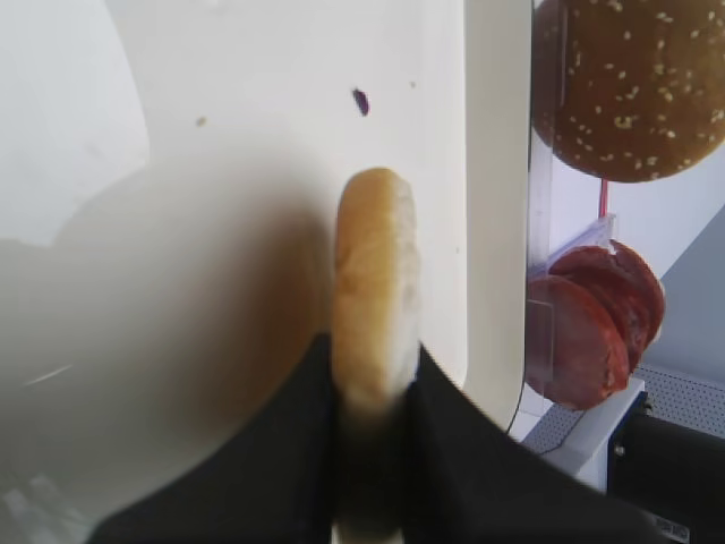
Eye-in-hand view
Guess how far the spot at pixel (677, 81) is from the lens. A rough figure will do. Write numbers in words.

Twenty centimetres.

The spot at pixel (468, 416): more than 3 centimetres from the lens or not?

Yes.

Please compute the straight-line distance between the spot at pixel (468, 416) and the spot at pixel (19, 248). A rough figure will do. Write numbers in words.

Nine centimetres.

I'm trying to figure out if the spot at pixel (563, 236) or the spot at pixel (92, 47) is closer to the camera. Which?

The spot at pixel (92, 47).

distance camera the spot at pixel (19, 248)
A rough figure will do. Write numbers in words.

Eleven centimetres.

